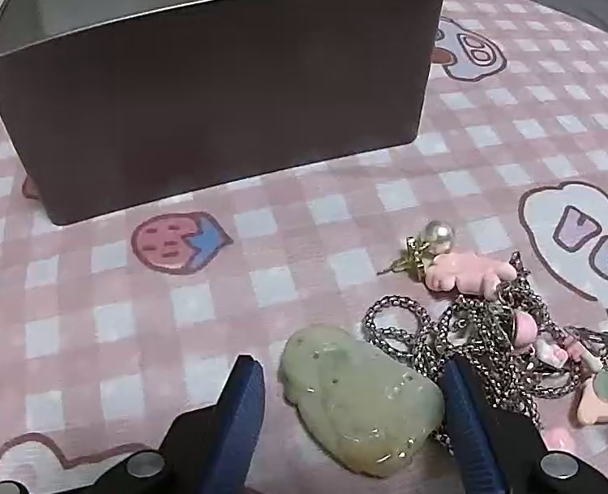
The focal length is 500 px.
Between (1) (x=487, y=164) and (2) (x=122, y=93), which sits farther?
(1) (x=487, y=164)

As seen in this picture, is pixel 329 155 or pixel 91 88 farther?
pixel 329 155

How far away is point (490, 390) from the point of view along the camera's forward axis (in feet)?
0.382

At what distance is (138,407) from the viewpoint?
4.73 inches

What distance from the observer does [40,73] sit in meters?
0.116

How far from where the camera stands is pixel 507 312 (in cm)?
12.4

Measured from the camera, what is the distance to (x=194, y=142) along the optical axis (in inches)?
6.02

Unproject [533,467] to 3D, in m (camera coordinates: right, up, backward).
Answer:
(0.038, -0.037, -0.072)

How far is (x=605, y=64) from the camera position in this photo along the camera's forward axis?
0.780ft

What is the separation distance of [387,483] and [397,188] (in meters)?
0.097

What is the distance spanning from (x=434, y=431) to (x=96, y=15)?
8.11 inches

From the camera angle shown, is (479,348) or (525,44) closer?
(479,348)

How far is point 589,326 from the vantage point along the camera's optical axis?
0.133 metres

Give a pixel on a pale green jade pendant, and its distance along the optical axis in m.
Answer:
(363, 408), 0.113 m

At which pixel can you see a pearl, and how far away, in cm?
[442,234], 14.7 cm

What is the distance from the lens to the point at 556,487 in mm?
66

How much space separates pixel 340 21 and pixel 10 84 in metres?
0.095

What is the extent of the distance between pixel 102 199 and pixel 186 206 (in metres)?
0.029

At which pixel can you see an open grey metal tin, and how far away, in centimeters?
[221,96], 14.3 centimeters

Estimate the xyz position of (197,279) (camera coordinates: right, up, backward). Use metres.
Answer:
(-0.031, -0.009, -0.145)
